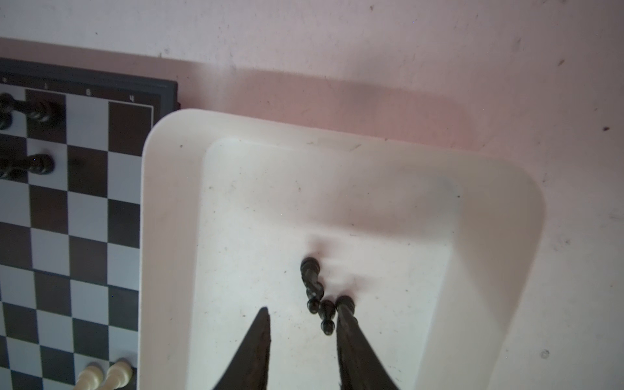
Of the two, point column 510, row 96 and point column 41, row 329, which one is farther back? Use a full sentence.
Depth comparison of point column 510, row 96 and point column 41, row 329: the farther is point column 41, row 329.
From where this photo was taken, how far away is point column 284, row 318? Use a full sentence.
The camera is separated from point column 284, row 318 by 6.1in.
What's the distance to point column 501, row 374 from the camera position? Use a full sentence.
The estimated depth of point column 501, row 374 from the camera is 5.9in.
